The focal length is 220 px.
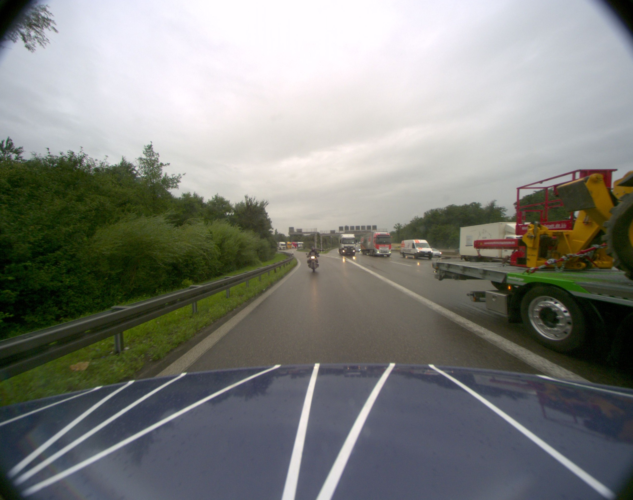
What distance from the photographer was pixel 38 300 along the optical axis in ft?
20.8

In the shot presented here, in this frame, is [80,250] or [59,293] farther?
[80,250]

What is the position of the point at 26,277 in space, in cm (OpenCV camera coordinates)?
(-748, 65, 570)

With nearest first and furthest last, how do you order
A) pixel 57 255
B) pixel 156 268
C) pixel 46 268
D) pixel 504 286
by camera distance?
pixel 504 286
pixel 46 268
pixel 57 255
pixel 156 268

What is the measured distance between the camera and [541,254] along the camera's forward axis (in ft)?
14.0

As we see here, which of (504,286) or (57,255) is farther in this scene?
(57,255)

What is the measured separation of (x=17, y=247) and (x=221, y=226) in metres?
15.9

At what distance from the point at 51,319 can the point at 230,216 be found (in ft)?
91.3

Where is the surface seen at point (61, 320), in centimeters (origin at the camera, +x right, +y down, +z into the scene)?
(-799, 211, 694)

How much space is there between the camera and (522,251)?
4.21 meters

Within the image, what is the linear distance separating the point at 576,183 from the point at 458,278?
2803 millimetres

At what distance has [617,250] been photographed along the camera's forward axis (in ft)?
8.32

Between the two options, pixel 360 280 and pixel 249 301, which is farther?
pixel 360 280

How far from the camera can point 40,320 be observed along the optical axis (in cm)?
644

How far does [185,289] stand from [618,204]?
14684 millimetres

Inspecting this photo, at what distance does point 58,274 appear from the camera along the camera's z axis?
6.65 meters

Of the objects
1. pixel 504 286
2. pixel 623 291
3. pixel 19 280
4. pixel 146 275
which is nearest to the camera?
pixel 623 291

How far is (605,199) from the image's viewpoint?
8.73 ft

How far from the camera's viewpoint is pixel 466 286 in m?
4.71

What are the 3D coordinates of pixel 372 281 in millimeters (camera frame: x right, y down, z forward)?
(2516, 1353, 10264)

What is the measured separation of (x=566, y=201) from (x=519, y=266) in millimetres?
1639

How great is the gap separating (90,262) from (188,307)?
6705mm

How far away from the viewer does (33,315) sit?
647 centimetres
